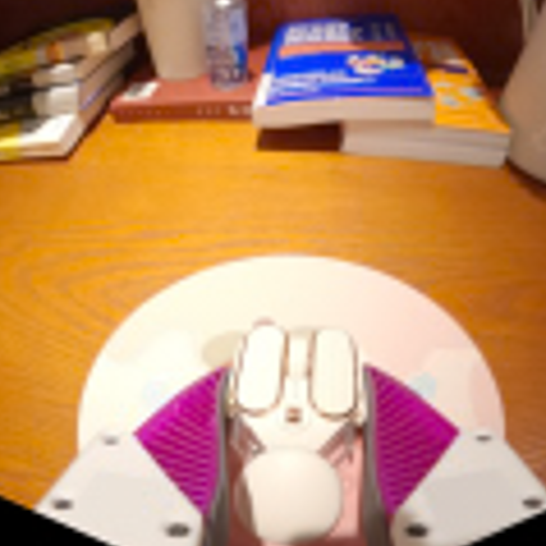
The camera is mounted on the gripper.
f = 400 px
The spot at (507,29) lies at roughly thirty-seven centimetres from the camera.
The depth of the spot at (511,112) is twenty-nine centimetres.
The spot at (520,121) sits twenty-eight centimetres from the camera.
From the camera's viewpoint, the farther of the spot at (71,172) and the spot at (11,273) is the spot at (71,172).
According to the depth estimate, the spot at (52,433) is nineteen centimetres from the camera.
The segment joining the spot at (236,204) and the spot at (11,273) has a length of nineteen centimetres.
